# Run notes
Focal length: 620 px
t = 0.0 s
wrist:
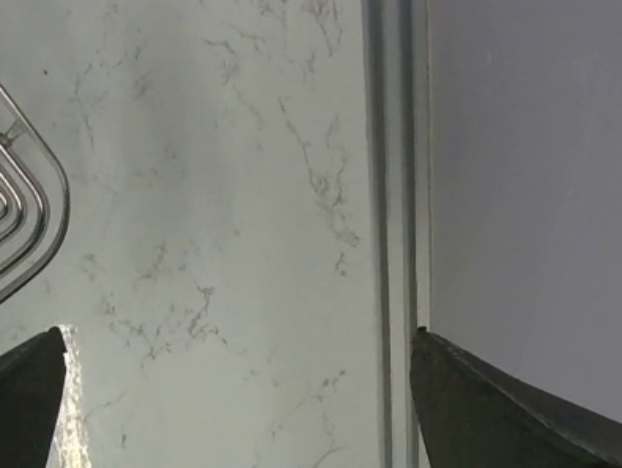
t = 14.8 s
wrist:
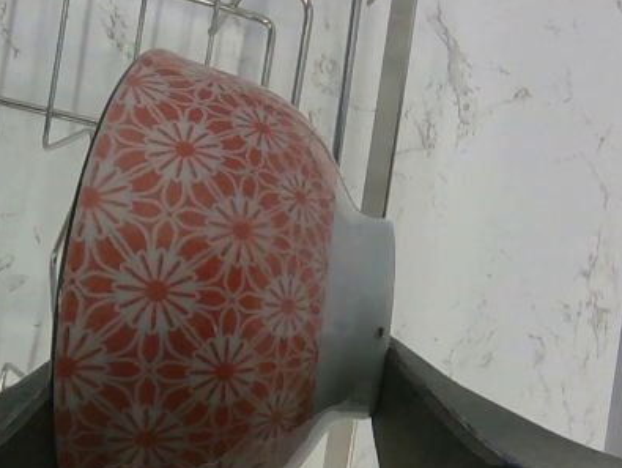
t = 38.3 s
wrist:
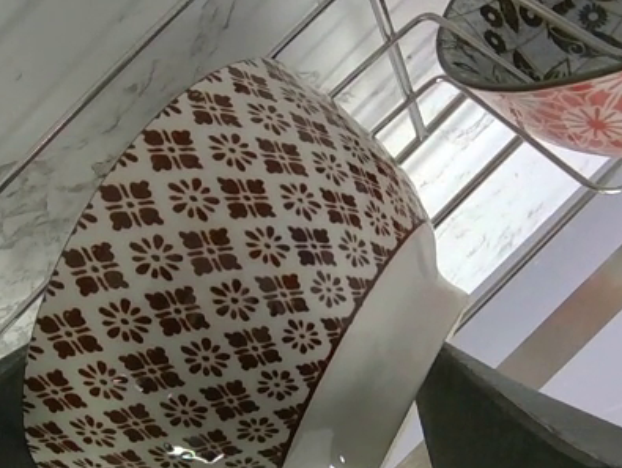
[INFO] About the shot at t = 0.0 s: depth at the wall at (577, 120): 292 mm
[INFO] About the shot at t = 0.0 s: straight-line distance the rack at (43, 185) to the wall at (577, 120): 235 mm
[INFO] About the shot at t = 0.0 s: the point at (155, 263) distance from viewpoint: 268 mm
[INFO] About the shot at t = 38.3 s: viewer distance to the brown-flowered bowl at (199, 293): 95 mm
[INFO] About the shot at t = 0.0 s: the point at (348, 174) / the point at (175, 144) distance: 87 mm
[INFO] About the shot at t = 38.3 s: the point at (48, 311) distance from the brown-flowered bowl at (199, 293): 24 mm
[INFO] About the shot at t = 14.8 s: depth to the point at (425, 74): 348 mm
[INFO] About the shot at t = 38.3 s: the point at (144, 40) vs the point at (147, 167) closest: the point at (147, 167)
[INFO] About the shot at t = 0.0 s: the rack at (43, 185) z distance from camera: 244 mm
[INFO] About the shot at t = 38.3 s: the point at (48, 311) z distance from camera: 92 mm
